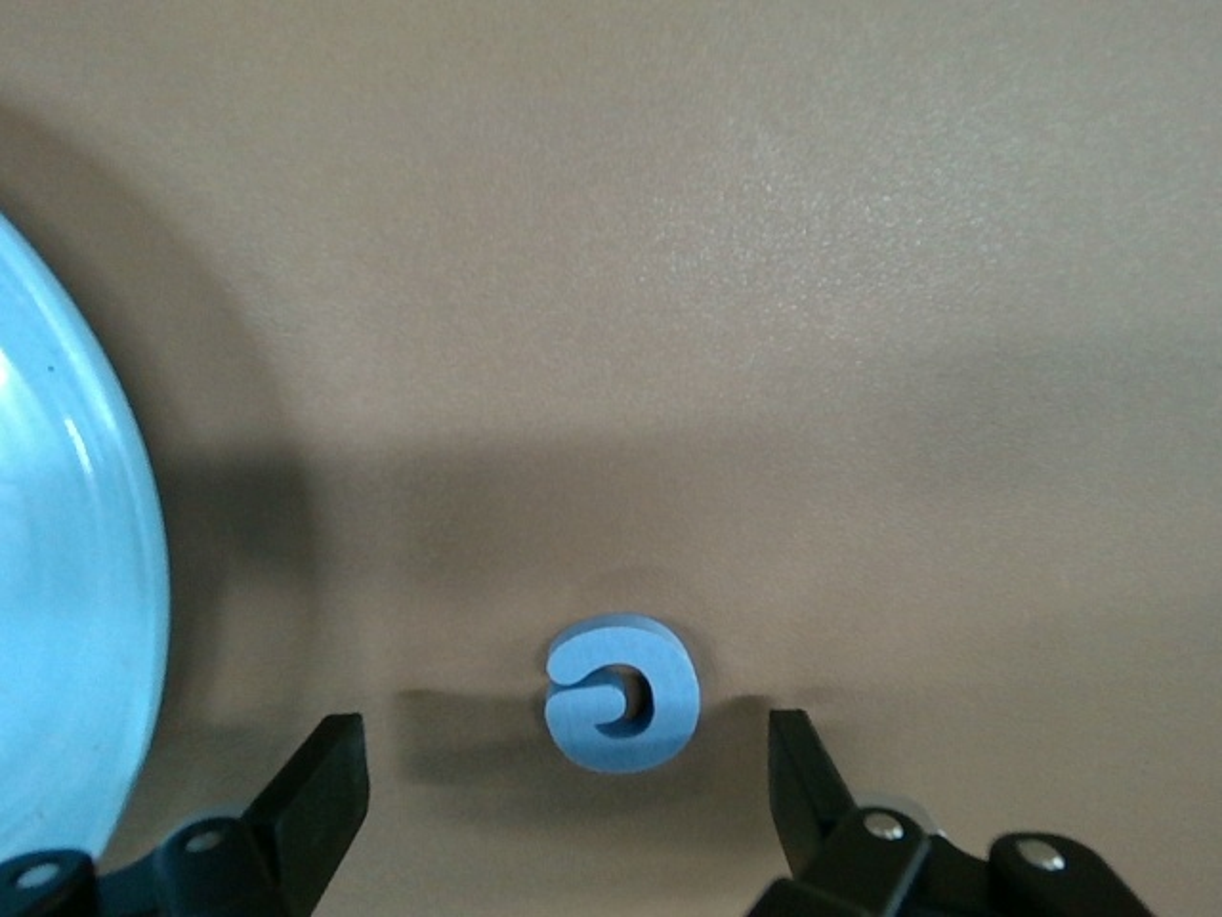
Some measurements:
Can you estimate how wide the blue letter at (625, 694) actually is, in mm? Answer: 31 mm
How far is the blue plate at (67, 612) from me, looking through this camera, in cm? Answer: 15 cm
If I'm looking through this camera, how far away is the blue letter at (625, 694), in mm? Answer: 151 mm
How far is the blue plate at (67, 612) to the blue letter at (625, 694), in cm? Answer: 11 cm
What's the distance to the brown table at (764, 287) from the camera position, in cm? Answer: 14 cm
